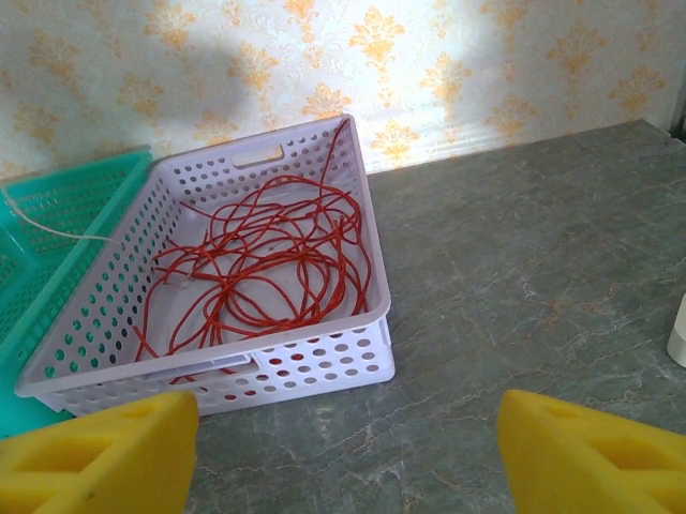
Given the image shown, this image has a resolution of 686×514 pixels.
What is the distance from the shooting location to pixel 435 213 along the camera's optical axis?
0.450 metres

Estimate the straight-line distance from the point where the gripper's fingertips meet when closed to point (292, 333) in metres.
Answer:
0.163

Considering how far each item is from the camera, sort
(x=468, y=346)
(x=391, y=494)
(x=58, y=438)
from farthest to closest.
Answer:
(x=468, y=346)
(x=391, y=494)
(x=58, y=438)

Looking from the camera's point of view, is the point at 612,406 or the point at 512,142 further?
the point at 512,142

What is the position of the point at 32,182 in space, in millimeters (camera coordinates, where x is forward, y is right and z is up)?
(513, -389, 88)

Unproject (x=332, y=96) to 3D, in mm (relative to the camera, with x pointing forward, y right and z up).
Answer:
(495, -17, 186)

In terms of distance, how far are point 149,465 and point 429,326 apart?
0.928 ft

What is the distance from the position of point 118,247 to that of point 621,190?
1.620 feet

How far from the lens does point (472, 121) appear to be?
1.680 ft

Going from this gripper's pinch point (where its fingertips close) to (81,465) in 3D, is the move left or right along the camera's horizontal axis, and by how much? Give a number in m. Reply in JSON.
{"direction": "left", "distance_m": 0.046}

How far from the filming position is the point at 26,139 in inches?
20.79

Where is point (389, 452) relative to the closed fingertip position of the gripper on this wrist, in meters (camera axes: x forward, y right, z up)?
(0.173, 0.027, -0.092)

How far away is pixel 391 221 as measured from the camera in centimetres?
45.7

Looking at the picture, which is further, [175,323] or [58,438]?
[175,323]

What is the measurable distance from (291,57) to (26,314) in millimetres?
356

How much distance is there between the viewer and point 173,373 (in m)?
0.262

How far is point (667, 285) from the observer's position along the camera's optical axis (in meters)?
0.314

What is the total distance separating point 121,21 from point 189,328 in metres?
0.337

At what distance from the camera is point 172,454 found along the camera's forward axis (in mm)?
81

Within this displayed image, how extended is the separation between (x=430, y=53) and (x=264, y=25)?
0.184 meters

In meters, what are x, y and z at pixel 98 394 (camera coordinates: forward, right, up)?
(0.280, -0.168, -0.095)

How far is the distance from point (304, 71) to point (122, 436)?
473 mm

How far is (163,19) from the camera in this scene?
1.457 ft

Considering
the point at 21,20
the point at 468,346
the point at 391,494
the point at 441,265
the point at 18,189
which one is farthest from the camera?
the point at 18,189

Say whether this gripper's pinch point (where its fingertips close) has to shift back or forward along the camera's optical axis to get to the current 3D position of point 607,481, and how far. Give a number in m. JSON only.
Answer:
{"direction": "back", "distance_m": 0.036}

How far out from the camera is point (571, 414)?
7.7 cm

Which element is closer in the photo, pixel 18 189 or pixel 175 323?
pixel 175 323
